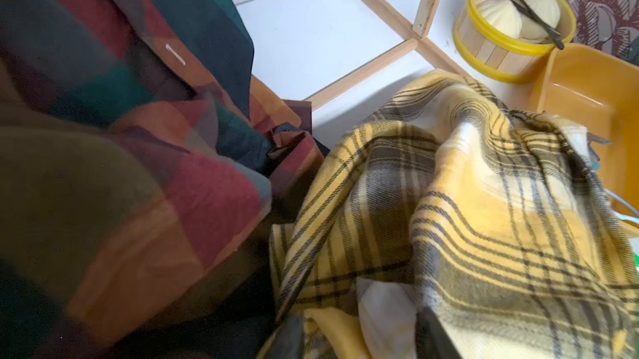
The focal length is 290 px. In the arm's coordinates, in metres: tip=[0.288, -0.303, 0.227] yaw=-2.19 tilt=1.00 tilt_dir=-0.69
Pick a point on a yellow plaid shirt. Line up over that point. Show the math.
Yellow plaid shirt: pixel (481, 198)
Where the gripper would land: (344, 328)
Gap right in the image ≈ 0.082 m
Gap up in the image ≈ 0.066 m
Image right, in the arm's axes = (cos(yaw), sin(yaw)) = (cos(-2.19), sin(-2.19)) = (-0.580, -0.814)
Image up, in the arm's axes = (-sin(yaw), cos(yaw)) = (0.814, -0.580)
Move = gap right * image right + gap up * image up = 0.082 * (-0.580, -0.814) + 0.066 * (0.814, -0.580) = (0.006, -0.105) m
Target = tip + move = (0.288, -0.303) + (0.006, -0.105) = (0.294, -0.408) m
Length of the move = sqrt(0.006^2 + (-0.105)^2) = 0.105 m
Lined up to begin with (within 0.02 m)? 0.105 >= 0.02, so no
